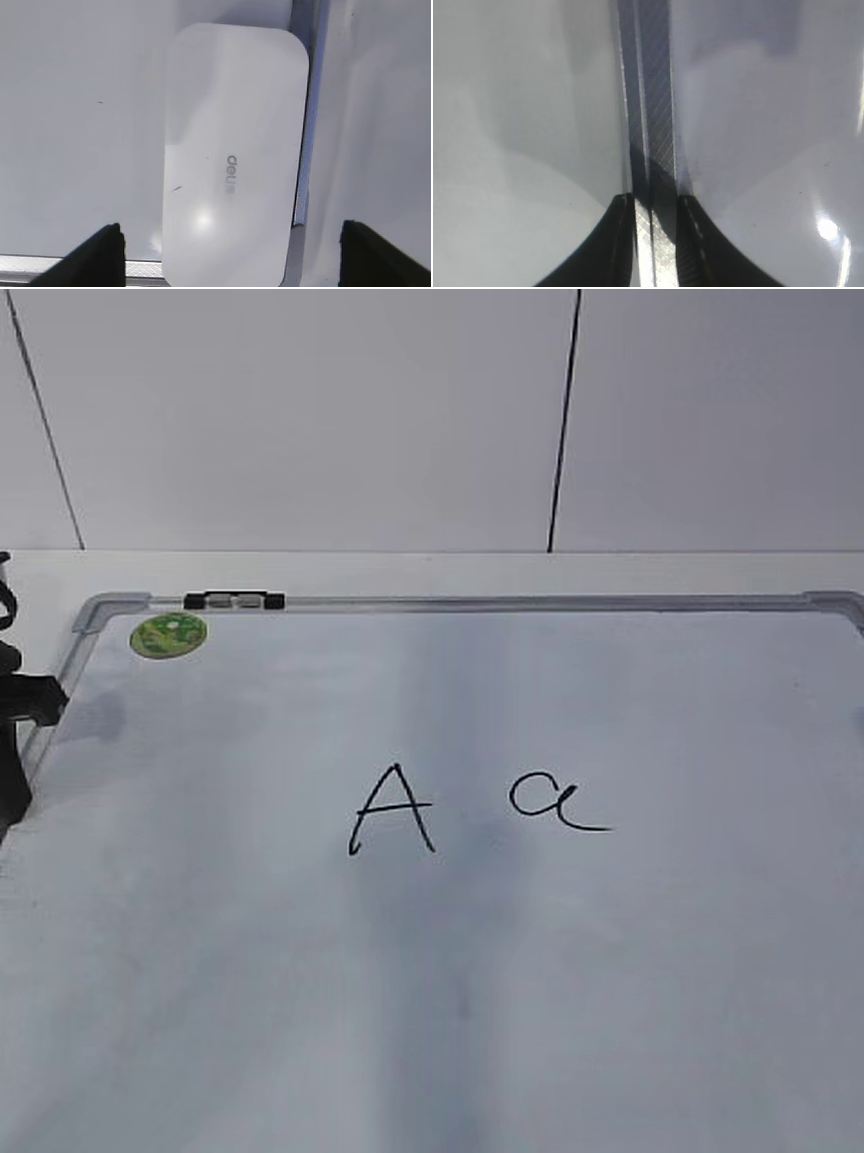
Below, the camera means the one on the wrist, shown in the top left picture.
Question: Up or down, and how much, to bring the fingers in line with the eraser near column 233, row 151 in the wrist camera picture?
Answer: Up by 1.0 centimetres.

Question: Would the hand remain short of the eraser near column 233, row 151 following a 3 centimetres forward move along its axis?
A: Yes
B: No
Answer: A

Question: Estimate the left/right move needed to align the gripper with the eraser near column 233, row 151.
Answer: Right by 0.2 centimetres.

